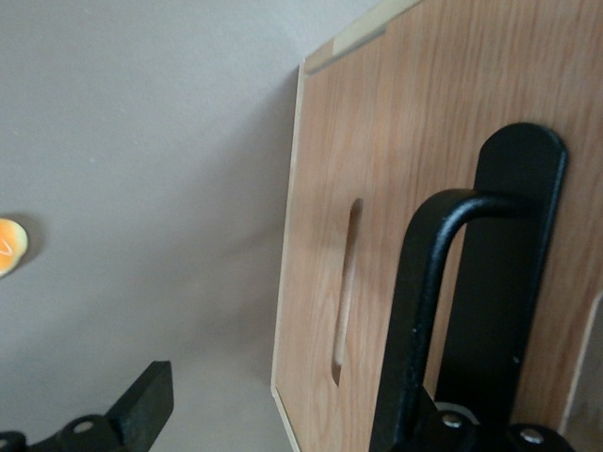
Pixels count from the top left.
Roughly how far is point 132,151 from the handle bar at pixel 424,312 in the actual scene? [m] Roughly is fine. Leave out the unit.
0.31
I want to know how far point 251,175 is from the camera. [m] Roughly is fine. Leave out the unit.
0.36
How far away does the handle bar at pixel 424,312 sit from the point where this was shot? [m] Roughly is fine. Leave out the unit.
0.10
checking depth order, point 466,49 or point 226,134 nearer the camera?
point 466,49
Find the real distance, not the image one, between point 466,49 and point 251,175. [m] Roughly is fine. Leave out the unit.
0.25
